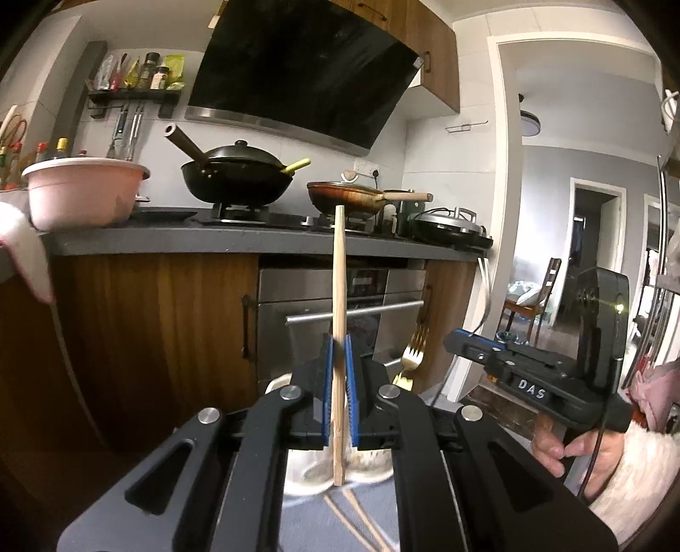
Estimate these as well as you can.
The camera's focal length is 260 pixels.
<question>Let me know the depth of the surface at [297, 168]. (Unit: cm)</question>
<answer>66.7 centimeters</answer>
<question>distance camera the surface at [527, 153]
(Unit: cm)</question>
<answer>265.7 centimeters</answer>
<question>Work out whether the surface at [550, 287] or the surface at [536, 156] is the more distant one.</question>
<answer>the surface at [536, 156]</answer>
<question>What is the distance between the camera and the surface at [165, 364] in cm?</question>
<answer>45.5 centimeters</answer>
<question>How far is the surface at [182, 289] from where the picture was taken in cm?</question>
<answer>45.2 centimeters</answer>
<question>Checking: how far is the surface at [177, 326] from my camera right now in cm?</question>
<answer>45.7 centimeters</answer>
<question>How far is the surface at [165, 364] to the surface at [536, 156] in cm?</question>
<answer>422.3 centimeters</answer>
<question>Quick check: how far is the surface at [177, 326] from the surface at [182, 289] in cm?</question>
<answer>8.0 centimeters</answer>
